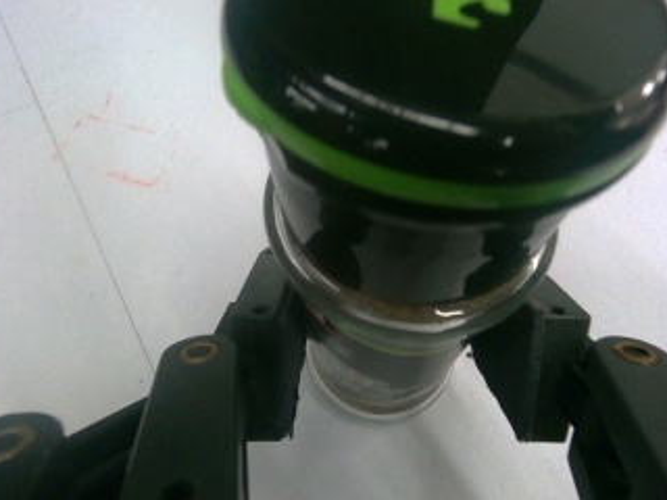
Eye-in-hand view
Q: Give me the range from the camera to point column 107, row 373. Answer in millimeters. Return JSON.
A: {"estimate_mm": 132}
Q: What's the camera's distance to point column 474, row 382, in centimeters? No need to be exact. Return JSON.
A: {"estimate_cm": 13}
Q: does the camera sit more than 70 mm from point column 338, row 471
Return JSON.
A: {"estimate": true}
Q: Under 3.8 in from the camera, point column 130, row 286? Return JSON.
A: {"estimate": false}
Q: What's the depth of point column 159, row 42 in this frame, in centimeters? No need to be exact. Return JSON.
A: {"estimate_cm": 20}
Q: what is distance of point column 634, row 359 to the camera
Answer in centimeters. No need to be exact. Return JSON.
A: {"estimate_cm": 6}
